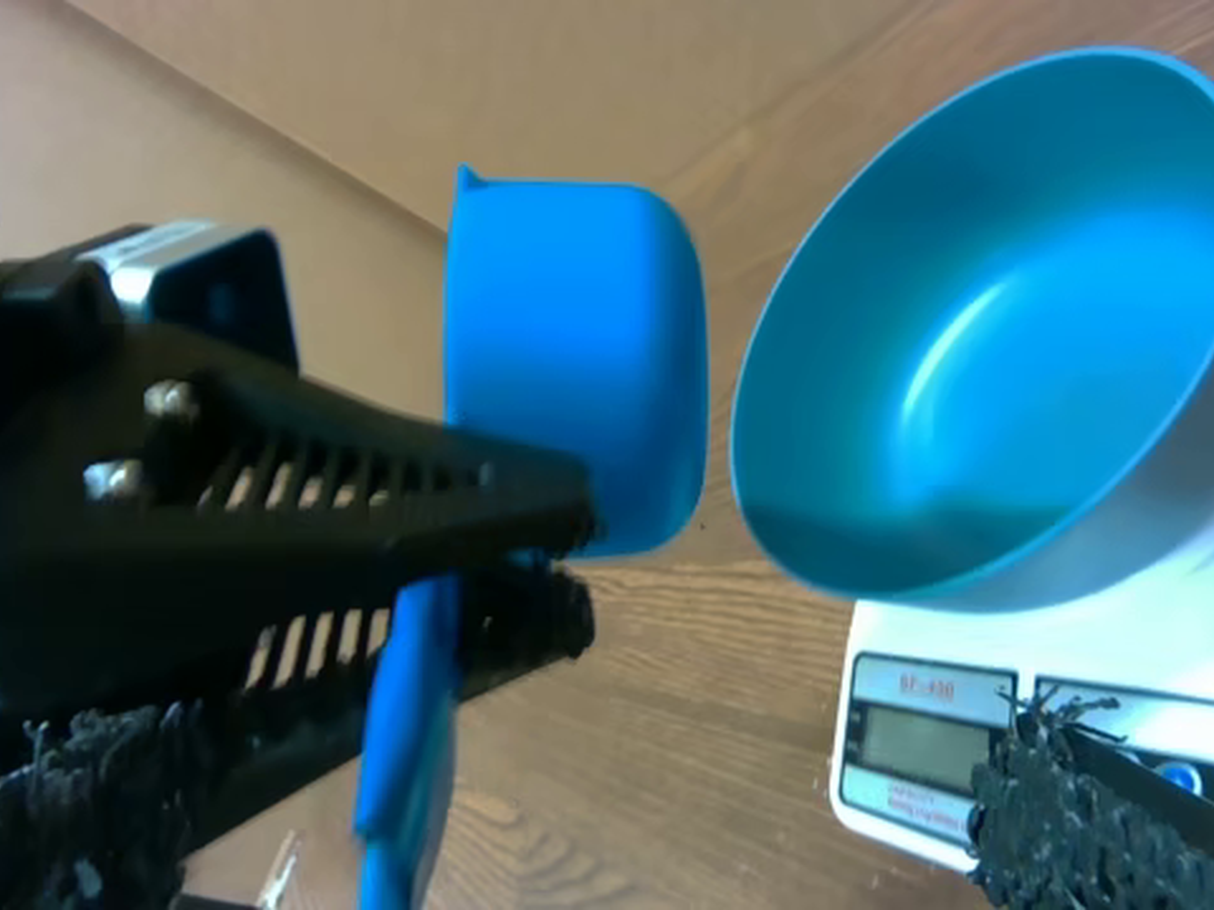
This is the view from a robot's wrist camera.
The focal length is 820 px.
<question>When packing a bag, which of the blue bowl at x=1023, y=355 or the display is the bulkier item to fit in?</question>
<answer>The blue bowl.</answer>
<question>Is the blue bowl at x=1023, y=355 closer to the image's left edge than to its right edge?</question>
<answer>No.</answer>
<question>If the robot shifts sideways to the camera's right, does it go toward or away from the display?</question>
<answer>Toward.</answer>
<question>To fill a windowsill from end to end, which would you need a greater number of, the blue bowl at x=1023, y=355 or the display?</question>
<answer>The display.</answer>
